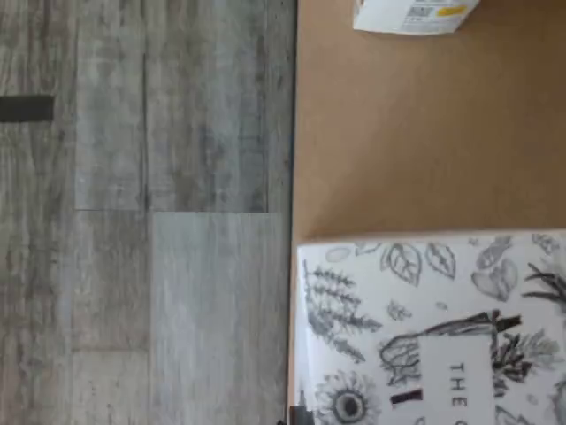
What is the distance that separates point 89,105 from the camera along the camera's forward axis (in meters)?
0.377

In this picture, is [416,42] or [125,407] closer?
[416,42]

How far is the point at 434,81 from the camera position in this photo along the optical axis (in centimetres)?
30.4

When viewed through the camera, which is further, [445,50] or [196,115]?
[196,115]

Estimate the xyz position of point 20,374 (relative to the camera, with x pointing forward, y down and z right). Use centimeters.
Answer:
(37.1, 10.5, -18.7)

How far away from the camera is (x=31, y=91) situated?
0.377 metres

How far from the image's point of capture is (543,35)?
30.6cm

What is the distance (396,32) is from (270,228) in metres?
0.154

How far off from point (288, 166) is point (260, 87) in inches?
2.36

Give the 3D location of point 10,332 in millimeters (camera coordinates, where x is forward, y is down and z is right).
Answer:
(372, 76, -194)

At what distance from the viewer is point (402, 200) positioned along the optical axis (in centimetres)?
30.3

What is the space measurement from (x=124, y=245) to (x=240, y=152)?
0.343 ft

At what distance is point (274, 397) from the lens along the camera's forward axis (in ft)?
1.229

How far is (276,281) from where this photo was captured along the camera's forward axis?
0.377 m

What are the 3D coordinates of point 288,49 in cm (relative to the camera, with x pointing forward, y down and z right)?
(38.0, -12.3, -0.1)

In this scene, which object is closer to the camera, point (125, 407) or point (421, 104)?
point (421, 104)

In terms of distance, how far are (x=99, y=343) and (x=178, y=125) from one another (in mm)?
161

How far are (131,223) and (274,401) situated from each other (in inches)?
6.30

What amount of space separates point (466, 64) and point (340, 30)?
0.074 metres

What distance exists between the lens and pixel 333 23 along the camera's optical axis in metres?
0.306

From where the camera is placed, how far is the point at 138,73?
378 millimetres
